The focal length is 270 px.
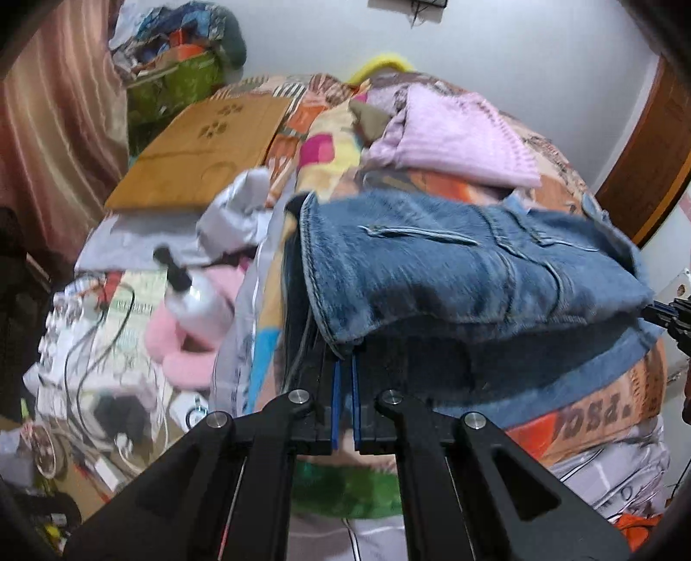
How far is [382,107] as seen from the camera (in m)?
0.578

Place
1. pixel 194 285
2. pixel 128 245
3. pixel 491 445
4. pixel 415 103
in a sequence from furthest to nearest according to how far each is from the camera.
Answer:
pixel 128 245, pixel 415 103, pixel 194 285, pixel 491 445

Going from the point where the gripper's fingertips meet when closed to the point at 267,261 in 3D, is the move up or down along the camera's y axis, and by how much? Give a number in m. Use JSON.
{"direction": "up", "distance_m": 0.055}

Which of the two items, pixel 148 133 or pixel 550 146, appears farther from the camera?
pixel 148 133

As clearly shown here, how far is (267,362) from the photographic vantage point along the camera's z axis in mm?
171

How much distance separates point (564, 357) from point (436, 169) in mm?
304

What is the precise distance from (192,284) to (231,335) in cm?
7.3

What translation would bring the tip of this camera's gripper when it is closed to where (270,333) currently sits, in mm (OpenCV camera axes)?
(-55, 6, 55)

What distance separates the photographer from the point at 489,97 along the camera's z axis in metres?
1.253

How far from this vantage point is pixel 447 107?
0.398 meters

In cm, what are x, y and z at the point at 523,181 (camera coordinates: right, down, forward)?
(30.3, -16.4, 35.5)

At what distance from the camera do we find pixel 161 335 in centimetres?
30.3

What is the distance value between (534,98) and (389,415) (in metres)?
2.118

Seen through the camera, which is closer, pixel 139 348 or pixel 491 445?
pixel 491 445

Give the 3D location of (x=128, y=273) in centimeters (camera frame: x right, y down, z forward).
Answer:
(-41.5, -0.9, 38.0)

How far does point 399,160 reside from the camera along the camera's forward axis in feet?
1.155

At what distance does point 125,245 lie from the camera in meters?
0.406

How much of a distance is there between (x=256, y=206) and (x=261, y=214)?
17mm

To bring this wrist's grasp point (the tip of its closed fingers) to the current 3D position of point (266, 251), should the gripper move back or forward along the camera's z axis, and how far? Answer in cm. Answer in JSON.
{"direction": "forward", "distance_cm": 18.8}

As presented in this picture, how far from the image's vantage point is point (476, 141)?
0.365 m

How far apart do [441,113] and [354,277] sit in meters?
0.430

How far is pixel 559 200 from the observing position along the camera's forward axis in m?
0.394

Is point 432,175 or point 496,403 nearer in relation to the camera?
point 496,403

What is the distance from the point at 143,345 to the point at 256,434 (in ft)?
1.304

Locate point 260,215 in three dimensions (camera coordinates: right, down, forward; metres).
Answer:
(-0.138, -0.101, 0.407)

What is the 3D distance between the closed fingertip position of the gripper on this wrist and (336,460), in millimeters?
81

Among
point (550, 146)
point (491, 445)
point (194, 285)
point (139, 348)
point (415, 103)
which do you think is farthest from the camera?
point (550, 146)
